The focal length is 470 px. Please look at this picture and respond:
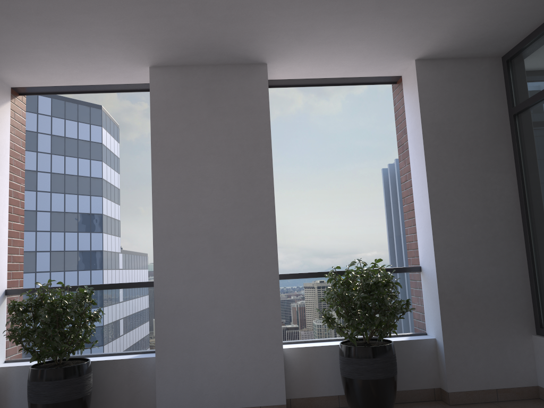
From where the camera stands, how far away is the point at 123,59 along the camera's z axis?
12.5ft

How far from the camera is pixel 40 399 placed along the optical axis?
327 centimetres

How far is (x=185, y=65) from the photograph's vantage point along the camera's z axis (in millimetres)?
3996

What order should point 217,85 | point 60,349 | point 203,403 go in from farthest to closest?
point 217,85 > point 203,403 > point 60,349

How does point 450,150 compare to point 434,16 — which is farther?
point 450,150

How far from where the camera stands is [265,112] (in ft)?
13.1

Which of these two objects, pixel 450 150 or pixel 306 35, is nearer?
pixel 306 35

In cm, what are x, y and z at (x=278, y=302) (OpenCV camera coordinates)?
(5, 79, 378)

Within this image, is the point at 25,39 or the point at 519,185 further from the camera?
the point at 519,185

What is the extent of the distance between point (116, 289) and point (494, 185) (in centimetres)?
336

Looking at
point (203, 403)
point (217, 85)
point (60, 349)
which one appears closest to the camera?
point (60, 349)

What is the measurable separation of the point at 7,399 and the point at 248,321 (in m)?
1.99

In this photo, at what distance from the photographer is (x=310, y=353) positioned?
389cm

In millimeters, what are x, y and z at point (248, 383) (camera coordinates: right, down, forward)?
(-185, 1406, 3683)

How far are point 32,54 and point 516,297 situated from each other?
4348mm

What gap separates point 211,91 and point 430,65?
1921 millimetres

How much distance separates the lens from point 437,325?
3.91 metres

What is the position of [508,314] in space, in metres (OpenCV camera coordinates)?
(1.94, 0.91, 3.88)

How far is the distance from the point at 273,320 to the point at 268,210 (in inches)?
34.8

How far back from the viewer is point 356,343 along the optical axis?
11.6 feet

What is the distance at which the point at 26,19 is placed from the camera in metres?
3.16

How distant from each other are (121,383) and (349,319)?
6.21 feet

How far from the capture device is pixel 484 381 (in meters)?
3.79
